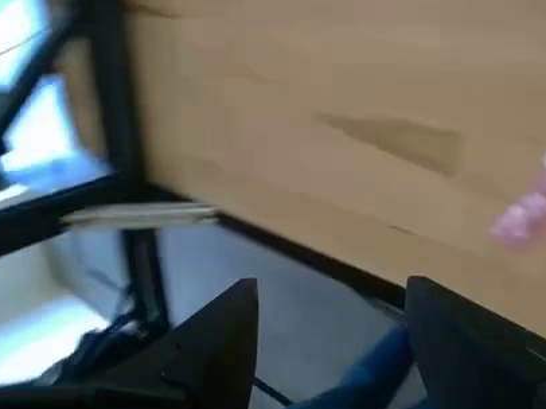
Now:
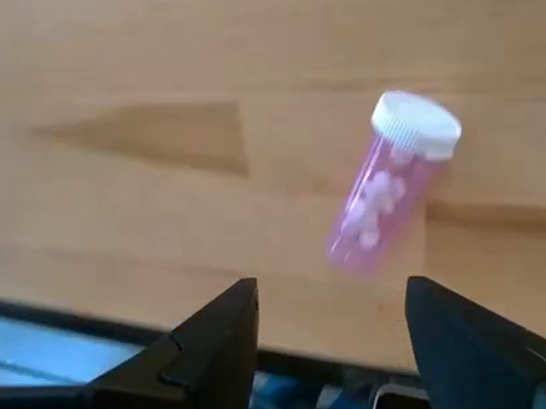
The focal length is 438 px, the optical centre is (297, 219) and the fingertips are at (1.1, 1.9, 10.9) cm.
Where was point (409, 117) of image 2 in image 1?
out of view
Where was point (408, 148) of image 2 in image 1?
out of view
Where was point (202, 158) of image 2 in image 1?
[426, 159]
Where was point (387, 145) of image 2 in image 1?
out of view
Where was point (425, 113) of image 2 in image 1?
out of view
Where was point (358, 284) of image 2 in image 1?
[501, 261]
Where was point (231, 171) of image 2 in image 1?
[441, 172]
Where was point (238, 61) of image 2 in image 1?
[473, 112]
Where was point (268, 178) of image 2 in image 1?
[463, 181]
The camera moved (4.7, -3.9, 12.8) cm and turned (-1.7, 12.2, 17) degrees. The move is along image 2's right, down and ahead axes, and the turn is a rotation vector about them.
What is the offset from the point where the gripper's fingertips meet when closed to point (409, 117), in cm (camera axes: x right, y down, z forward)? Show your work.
Match in image 1: out of view, so can't triangulate
Depth by eye ≈ 12.7 cm
Right of the camera = (x - centre x) * depth / focal length = (409 - 297) * 12.7 / 438 = 3.2 cm
Down from the camera = (y - centre y) * depth / focal length = (117 - 219) * 12.7 / 438 = -3.0 cm
Offset = (right, down, depth) - fingertips = (3.2, -3.0, 12.7) - (1.1, 1.9, 10.9) = (2.1, -4.9, 1.8) cm
Between the fingers? no
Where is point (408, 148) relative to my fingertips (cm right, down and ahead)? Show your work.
Match in image 1: out of view, so can't triangulate
Depth by eye ≈ 12.6 cm
Right of the camera = (x - centre x) * depth / focal length = (408 - 297) * 12.6 / 438 = 3.2 cm
Down from the camera = (y - centre y) * depth / focal length = (148 - 219) * 12.6 / 438 = -2.0 cm
Offset = (right, down, depth) - fingertips = (3.2, -2.0, 12.6) - (1.1, 1.9, 10.9) = (2.1, -3.9, 1.7) cm
Between the fingers? no
